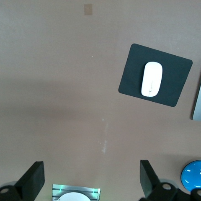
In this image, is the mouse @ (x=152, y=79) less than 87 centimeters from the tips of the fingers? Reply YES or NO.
YES
